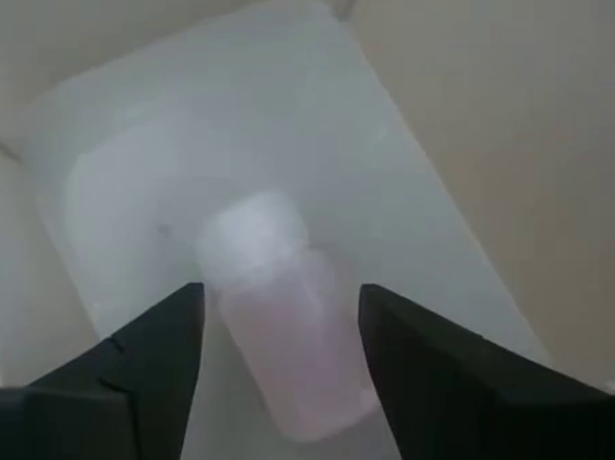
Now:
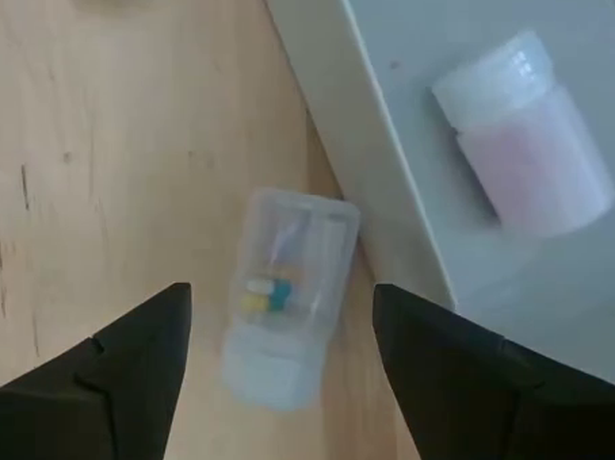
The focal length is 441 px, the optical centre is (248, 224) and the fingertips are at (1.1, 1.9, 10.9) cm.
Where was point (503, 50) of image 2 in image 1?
[248, 201]
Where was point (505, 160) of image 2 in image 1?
[261, 329]
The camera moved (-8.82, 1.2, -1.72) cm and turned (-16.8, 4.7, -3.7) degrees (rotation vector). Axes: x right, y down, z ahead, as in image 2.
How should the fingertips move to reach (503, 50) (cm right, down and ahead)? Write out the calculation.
Same point in image 1: (248, 201)
Lens distortion: small
Without the rotation = (248, 201) rotated by (16.8, -4.7, 3.7) degrees = (216, 64)
Disparity in x = 216 - 503 = -287 px
Pixels from centre = 216 - 248 = -32 px
Depth = (focal length * move right - pixels from centre * move ahead) / disparity = (441 * (-8.82) - (-32) * (-1.72)) / (-287) = (-3889.62 - 55.04) / (-287) = -3944.66 / (-287) = 13.7 cm
Right of the camera = (x - centre x) * depth / focal length = (503 - 248) * 13.7 / 441 = 7.9 cm
Down from the camera = (y - centre y) * depth / focal length = (50 - 224) * 13.7 / 441 = -5.4 cm
From the fingertips = (right, down, depth) - fingertips = (7.9, -5.4, 13.7) - (1.1, 1.9, 10.9) = (6.8, -7.3, 2.8) cm
If I closed now, would that point be between the fingertips? no
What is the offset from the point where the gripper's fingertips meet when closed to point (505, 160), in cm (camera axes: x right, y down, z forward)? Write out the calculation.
Same point in image 1: (261, 329)
Lens distortion: small
Without the rotation = (261, 329) rotated by (16.8, -4.7, 3.7) degrees = (222, 197)
Disparity in x = 222 - 505 = -283 px
Pixels from centre = 222 - 248 = -26 px
Depth = (focal length * move right - pixels from centre * move ahead) / disparity = (441 * (-8.82) - (-26) * (-1.72)) / (-283) = (-3889.62 - 44.72) / (-283) = -3934.34 / (-283) = 13.9 cm
Right of the camera = (x - centre x) * depth / focal length = (505 - 248) * 13.9 / 441 = 8.1 cm
Down from the camera = (y - centre y) * depth / focal length = (160 - 224) * 13.9 / 441 = -2.0 cm
From the fingertips = (right, down, depth) - fingertips = (8.1, -2.0, 13.9) - (1.1, 1.9, 10.9) = (7.0, -3.9, 3.0) cm
If I closed now, would that point be between the fingertips? no
